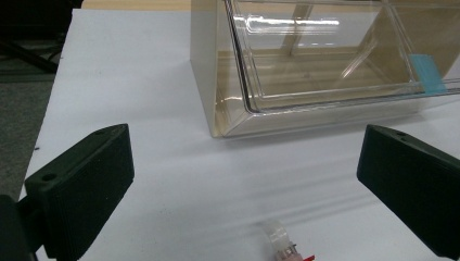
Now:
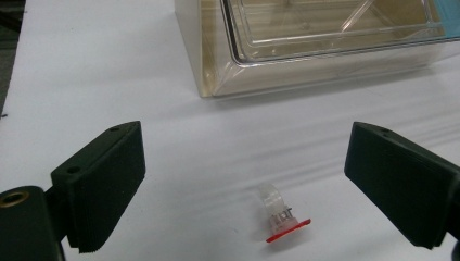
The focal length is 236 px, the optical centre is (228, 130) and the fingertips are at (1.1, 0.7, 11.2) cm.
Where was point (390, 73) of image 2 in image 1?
[384, 119]
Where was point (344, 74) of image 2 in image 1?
[343, 119]
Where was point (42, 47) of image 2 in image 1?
[74, 88]
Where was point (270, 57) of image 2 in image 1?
[277, 108]
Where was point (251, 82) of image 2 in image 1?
[258, 124]
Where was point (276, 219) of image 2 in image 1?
[282, 254]
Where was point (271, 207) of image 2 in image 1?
[277, 243]
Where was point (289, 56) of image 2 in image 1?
[293, 107]
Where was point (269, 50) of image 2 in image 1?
[276, 102]
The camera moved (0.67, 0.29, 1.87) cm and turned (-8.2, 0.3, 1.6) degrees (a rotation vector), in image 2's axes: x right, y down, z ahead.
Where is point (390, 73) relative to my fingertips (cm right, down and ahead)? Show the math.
In image 1: (384, 119)
Lens distortion: small
With the camera's turn undone = (384, 119) rotated by (8.2, -0.3, -1.6) degrees = (384, 80)
Parallax in y = 80 - 73 = 7 px, too small to triangulate
Depth ~ 24.2 cm
Right of the camera = (x - centre x) * depth / focal length = (390 - 228) * 24.2 / 236 = 16.6 cm
Down from the camera = (y - centre y) * depth / focal length = (73 - 130) * 24.2 / 236 = -5.8 cm
Offset = (right, down, depth) - fingertips = (16.6, -5.8, 24.2) - (1.1, 0.7, 11.2) = (15.5, -6.5, 13.0) cm
Between the fingers? no
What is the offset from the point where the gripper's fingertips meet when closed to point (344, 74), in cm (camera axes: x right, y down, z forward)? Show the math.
In image 1: (343, 119)
Lens distortion: small
With the camera's turn undone = (343, 119) rotated by (8.2, -0.3, -1.6) degrees = (343, 81)
Parallax in y = 81 - 74 = 7 px, too small to triangulate
Depth ~ 22.2 cm
Right of the camera = (x - centre x) * depth / focal length = (344 - 228) * 22.2 / 236 = 10.9 cm
Down from the camera = (y - centre y) * depth / focal length = (74 - 130) * 22.2 / 236 = -5.3 cm
Offset = (right, down, depth) - fingertips = (10.9, -5.3, 22.2) - (1.1, 0.7, 11.2) = (9.8, -6.0, 11.0) cm
Between the fingers? no
